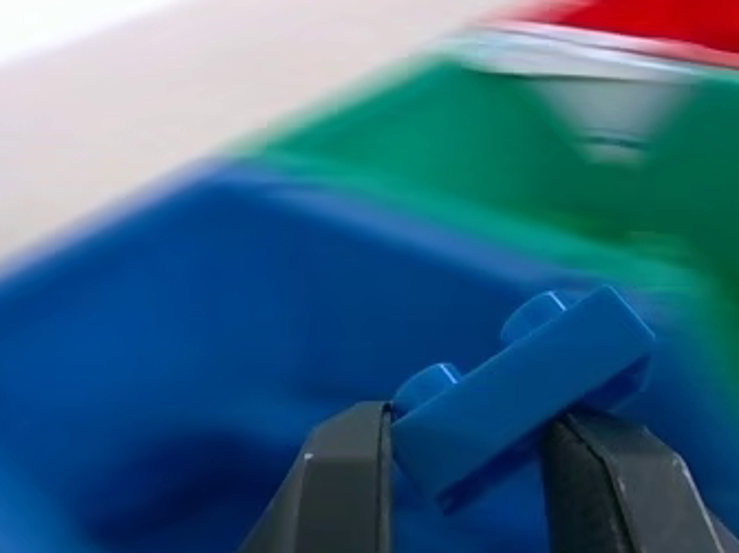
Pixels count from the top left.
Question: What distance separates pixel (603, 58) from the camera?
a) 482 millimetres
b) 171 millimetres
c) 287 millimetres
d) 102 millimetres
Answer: c

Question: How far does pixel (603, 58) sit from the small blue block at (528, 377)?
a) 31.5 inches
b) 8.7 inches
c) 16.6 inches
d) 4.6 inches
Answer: b

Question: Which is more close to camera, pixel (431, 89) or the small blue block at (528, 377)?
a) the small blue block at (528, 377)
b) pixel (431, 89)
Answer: a

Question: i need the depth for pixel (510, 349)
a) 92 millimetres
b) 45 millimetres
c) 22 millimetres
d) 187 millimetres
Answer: a

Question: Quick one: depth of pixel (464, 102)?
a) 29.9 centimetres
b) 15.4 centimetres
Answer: a

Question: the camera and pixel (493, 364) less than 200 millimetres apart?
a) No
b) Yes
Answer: b

